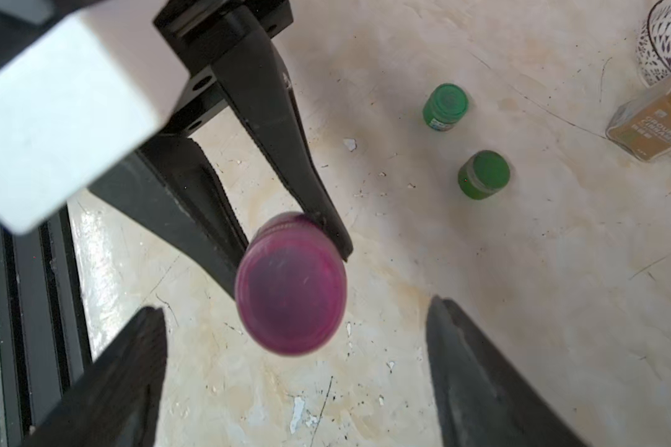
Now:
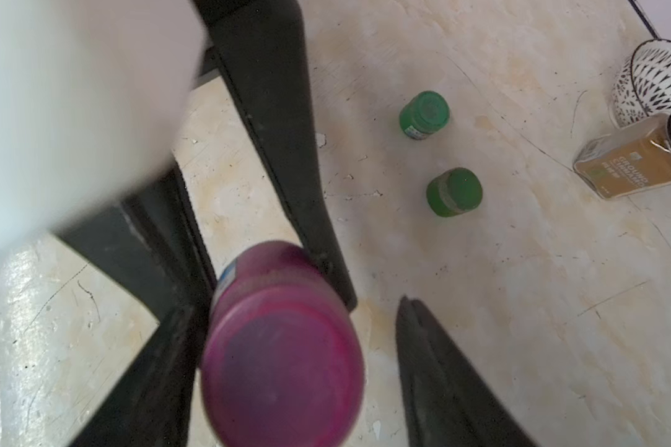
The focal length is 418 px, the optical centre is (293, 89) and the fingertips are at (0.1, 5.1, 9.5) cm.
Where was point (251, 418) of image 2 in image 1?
[273, 321]
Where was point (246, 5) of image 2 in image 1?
[234, 46]
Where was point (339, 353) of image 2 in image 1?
[326, 271]
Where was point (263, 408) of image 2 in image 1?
[279, 313]
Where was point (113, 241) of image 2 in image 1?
[169, 219]
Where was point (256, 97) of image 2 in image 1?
[249, 107]
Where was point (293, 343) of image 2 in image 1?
[294, 267]
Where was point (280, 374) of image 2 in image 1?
[287, 289]
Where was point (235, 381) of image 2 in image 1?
[259, 297]
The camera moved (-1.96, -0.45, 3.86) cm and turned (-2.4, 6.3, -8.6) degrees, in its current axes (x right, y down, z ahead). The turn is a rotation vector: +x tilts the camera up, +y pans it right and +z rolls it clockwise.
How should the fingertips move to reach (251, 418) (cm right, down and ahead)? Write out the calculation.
In image 1: (273, 321)
Lens distortion: small
Corrected for the turn = (273, 321) rotated by (2.4, -6.3, 8.6) degrees = (194, 293)
Disparity in y = 293 − 418 = -125 px
Pixels from centre = 293 − 89 = 204 px
Depth = (focal length × move down − pixels from centre × move ahead) / disparity = (418 × (-0.45) − 204 × 3.86) / (-125) = (-188.1 − 787.44) / (-125) = -975.54 / (-125) = 7.8 cm
Right of the camera ≈ -0.8 cm
Down from the camera ≈ 5.8 cm
From the fingertips = (right, down, depth) − fingertips = (-0.8, 5.8, 7.8) − (0.1, 5.1, 9.5) = (-0.9, 0.7, -1.7) cm
Between the fingers? yes
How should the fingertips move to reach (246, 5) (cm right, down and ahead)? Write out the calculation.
In image 1: (234, 46)
Lens distortion: small
Corrected for the turn = (234, 46) rotated by (2.4, -6.3, 8.6) degrees = (195, 15)
Disparity in x = 195 − 246 = -51 px
Pixels from centre = 195 − 293 = -98 px
Depth = (focal length × move right − pixels from centre × move ahead) / disparity = (418 × (-1.96) − (-98) × 3.86) / (-51) = (-819.28 − (-378.28)) / (-51) = -441 / (-51) = 8.6 cm
Right of the camera = (x − centre x) × depth / focal length = (246 − 293) × 8.6 / 418 = -1.0 cm
Down from the camera = (y − centre y) × depth / focal length = (5 − 89) × 8.6 / 418 = -1.7 cm
From the fingertips = (right, down, depth) − fingertips = (-1.0, -1.7, 8.6) − (0.1, 5.1, 9.5) = (-1.1, -6.8, -0.9) cm
Between the fingers? no
